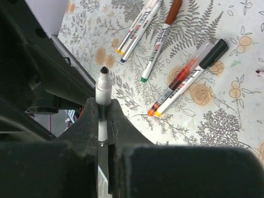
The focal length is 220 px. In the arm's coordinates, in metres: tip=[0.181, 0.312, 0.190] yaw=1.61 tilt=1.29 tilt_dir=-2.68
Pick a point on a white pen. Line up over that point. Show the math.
White pen: pixel (103, 92)
Where the gripper would land: (238, 108)
Offset right in the image ≈ 0.024 m (measured parallel to the ground, though from here the point appears left of the landing spot)
Offset up in the image ≈ 0.003 m
Image right, in the arm's axes = (cos(yaw), sin(yaw)) = (cos(1.61), sin(1.61)) = (-0.039, 0.999)
Image up, in the arm's axes = (-sin(yaw), cos(yaw)) = (-0.999, -0.039)
Move = offset right × image right + offset up × image up = 0.024 × (-0.039, 0.999) + 0.003 × (-0.999, -0.039) = (-0.004, 0.024) m
New position = tip + move = (0.181, 0.312) + (-0.004, 0.024) = (0.177, 0.336) m
Distance to move = √((-0.004)² + 0.024²) = 0.024 m
Lined up before the move (within 0.02 m)? 0.024 ≥ 0.02, so no
